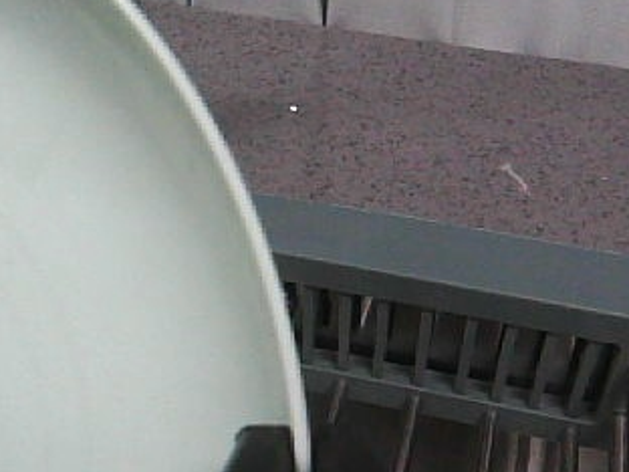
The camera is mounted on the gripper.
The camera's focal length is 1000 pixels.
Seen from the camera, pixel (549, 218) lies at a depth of 45 centimeters.
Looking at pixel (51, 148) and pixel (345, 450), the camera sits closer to pixel (345, 450).
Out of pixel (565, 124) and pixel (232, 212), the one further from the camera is pixel (565, 124).
